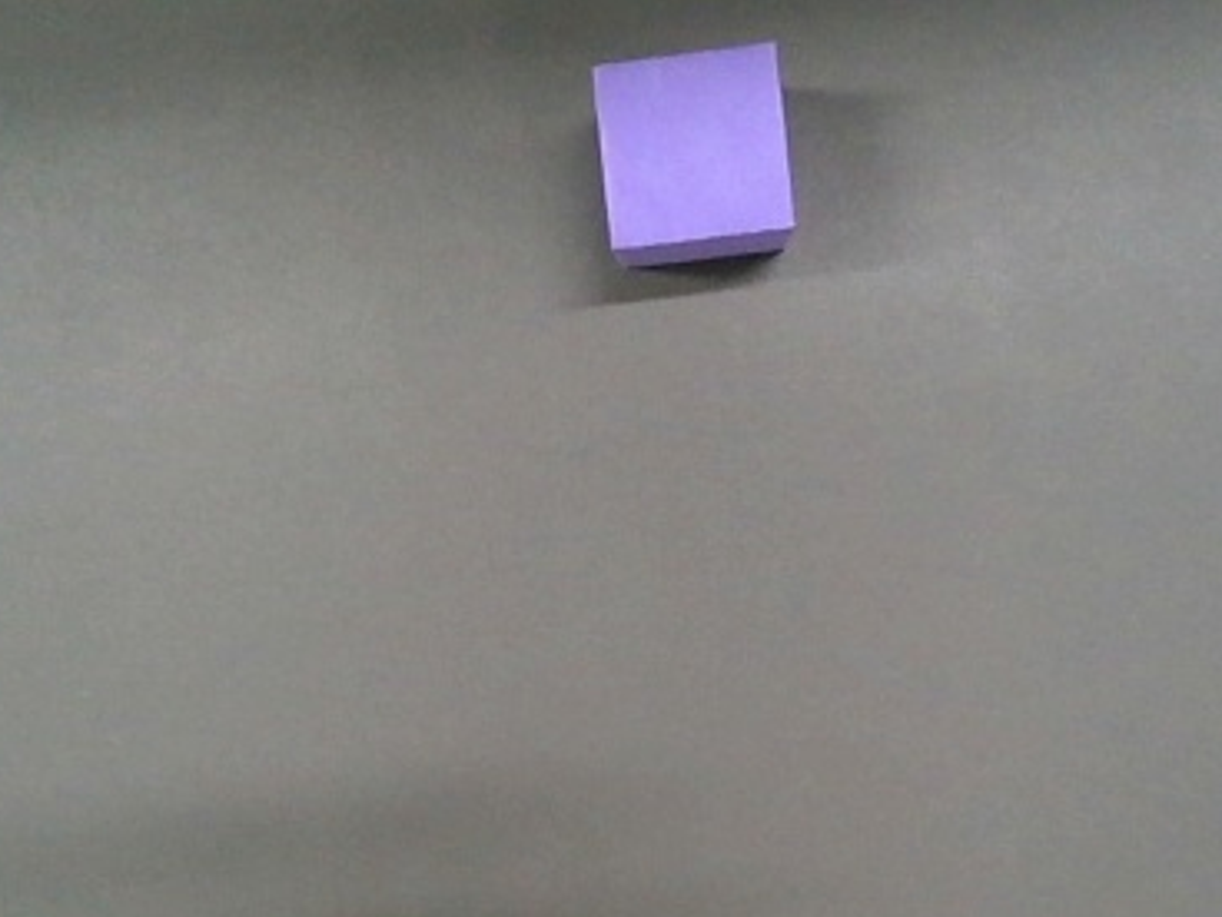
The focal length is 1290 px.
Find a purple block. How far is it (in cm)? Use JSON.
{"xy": [689, 124], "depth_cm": 42.3}
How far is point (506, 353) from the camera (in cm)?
49.1
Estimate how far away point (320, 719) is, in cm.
51.4
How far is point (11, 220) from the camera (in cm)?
49.4
